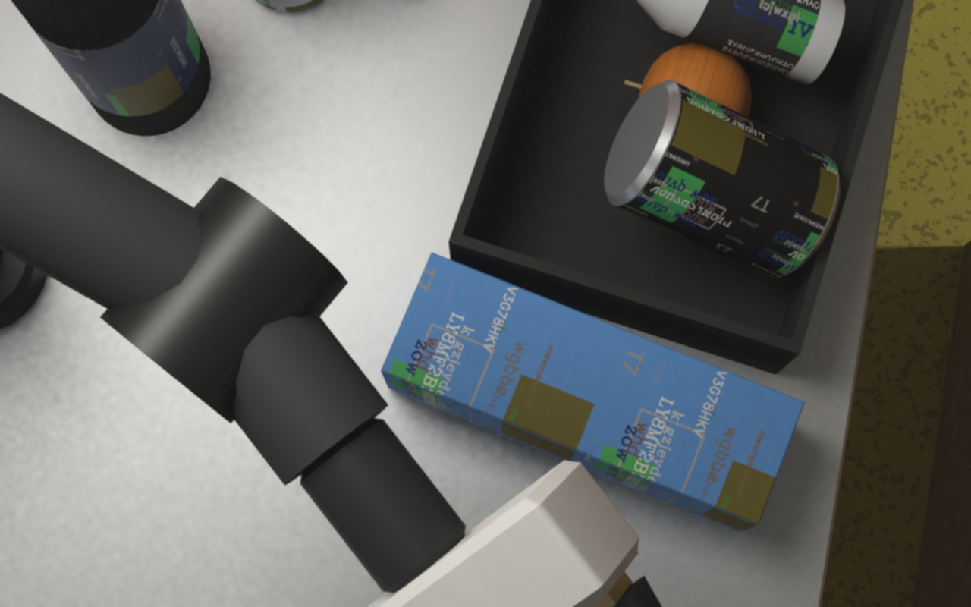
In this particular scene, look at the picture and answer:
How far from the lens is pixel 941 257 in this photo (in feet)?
6.328

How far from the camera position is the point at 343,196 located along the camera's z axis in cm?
97.6

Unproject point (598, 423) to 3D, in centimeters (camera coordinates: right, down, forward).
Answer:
(6.1, 6.4, 88.0)

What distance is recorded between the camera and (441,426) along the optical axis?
0.950 meters

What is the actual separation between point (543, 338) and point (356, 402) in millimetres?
295

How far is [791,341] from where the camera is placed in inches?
34.76

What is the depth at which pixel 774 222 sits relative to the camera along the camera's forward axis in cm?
86.9

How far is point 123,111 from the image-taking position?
3.074 ft

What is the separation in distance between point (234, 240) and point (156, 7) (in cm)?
28.6

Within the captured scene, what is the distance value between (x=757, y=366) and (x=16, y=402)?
43.3 cm

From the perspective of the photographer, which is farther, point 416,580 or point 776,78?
point 776,78

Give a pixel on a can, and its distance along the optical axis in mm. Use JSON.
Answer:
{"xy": [721, 180], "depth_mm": 856}

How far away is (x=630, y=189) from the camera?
2.825 ft

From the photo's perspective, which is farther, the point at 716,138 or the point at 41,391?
the point at 41,391

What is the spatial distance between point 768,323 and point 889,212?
1.037m

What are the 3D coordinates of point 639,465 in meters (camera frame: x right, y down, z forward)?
(0.083, 0.087, 0.875)

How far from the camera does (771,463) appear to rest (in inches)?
34.47

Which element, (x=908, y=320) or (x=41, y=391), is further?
(x=908, y=320)
